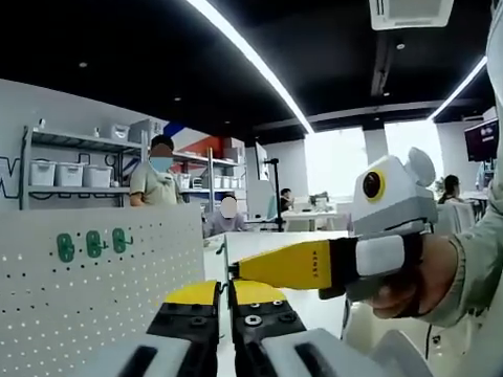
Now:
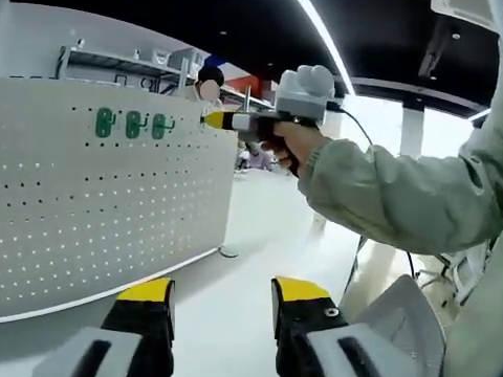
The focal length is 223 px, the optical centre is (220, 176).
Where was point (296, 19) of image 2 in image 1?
[245, 72]
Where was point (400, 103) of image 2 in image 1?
[359, 127]
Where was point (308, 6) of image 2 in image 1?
[255, 58]
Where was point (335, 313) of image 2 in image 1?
on the gripper
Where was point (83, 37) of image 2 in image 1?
[43, 116]
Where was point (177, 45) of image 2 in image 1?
[135, 117]
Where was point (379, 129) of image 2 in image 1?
[344, 158]
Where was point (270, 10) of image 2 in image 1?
[220, 69]
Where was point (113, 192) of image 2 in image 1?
[89, 308]
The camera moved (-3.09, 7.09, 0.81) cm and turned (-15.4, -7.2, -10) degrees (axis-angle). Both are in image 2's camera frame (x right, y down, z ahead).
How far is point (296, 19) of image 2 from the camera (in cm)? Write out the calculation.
Match in image 1: (245, 72)
Lens distortion: too large to triangulate
Depth ≈ 247.1 cm
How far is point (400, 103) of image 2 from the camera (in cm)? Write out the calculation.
Match in image 1: (359, 127)
Lens distortion: too large to triangulate
Depth ≈ 413.1 cm
